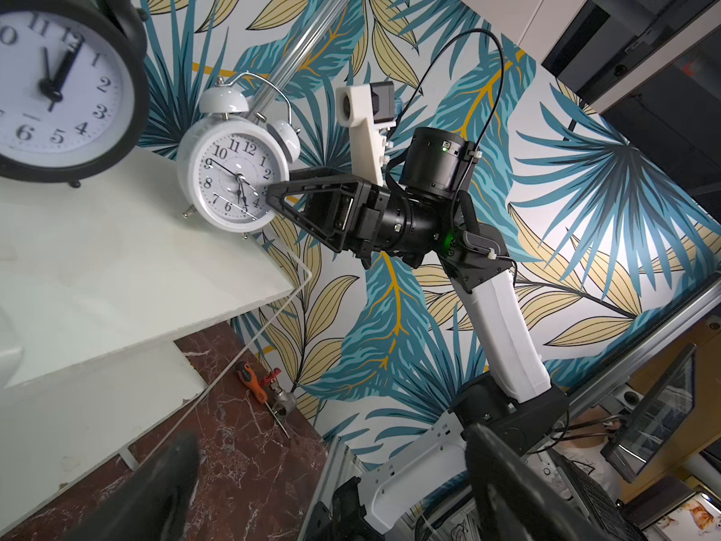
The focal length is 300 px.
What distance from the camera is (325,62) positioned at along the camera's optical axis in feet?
2.542

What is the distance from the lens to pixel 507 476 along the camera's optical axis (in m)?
0.078

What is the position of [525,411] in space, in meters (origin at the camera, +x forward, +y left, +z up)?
(0.416, -0.211, -0.171)

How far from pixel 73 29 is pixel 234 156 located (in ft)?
0.370

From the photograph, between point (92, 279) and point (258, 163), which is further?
point (258, 163)

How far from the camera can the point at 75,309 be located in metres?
0.118

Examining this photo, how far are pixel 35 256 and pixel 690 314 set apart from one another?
99.9 centimetres

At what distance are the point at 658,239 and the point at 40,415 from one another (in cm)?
102.0

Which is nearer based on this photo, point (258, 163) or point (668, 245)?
point (258, 163)

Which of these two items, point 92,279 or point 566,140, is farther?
point 566,140

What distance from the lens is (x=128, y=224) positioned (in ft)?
0.608

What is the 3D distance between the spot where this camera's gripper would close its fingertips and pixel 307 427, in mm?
739

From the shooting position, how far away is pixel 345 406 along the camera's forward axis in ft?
2.670

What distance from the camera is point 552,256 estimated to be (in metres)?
0.728

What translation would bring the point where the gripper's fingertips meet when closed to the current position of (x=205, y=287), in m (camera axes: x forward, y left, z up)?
(0.111, 0.102, 0.039)

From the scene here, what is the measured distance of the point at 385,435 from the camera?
0.806 metres

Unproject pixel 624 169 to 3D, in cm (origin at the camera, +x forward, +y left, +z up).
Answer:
(70.0, -55.5, 20.2)

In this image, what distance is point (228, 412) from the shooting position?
23.02 inches

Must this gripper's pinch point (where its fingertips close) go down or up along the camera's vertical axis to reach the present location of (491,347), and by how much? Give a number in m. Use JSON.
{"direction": "down", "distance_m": 0.041}

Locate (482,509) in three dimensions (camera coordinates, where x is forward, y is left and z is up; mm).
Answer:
(90, -34, -63)

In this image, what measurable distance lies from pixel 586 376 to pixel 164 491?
880 mm

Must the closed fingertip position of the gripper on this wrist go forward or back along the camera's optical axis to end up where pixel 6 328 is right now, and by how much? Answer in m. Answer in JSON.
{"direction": "back", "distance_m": 0.022}

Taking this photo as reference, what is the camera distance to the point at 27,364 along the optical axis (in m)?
0.091

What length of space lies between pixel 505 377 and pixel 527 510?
38.3 centimetres

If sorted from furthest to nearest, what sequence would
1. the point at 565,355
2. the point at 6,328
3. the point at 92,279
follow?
the point at 565,355, the point at 92,279, the point at 6,328

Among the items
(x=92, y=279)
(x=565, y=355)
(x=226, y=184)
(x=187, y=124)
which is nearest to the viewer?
(x=92, y=279)

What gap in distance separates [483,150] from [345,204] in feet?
1.907
